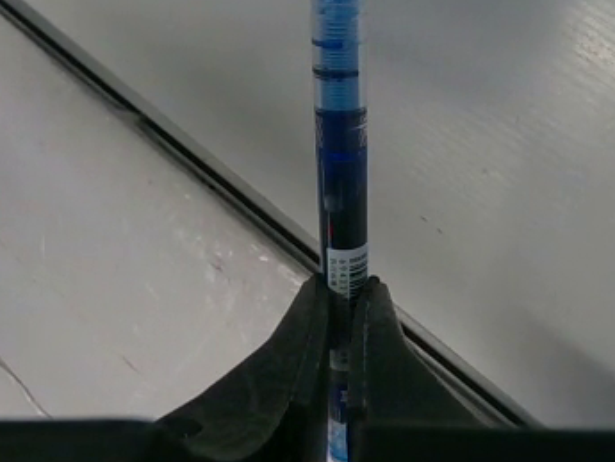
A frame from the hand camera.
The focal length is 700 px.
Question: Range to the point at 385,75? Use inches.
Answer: Around 10.2 inches.

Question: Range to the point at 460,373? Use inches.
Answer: Around 9.9 inches.

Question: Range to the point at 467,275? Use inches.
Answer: Around 9.8 inches.

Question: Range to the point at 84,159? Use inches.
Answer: Around 13.0 inches.

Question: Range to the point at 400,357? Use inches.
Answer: Around 3.9 inches.

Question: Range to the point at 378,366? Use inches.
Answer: Around 3.8 inches.

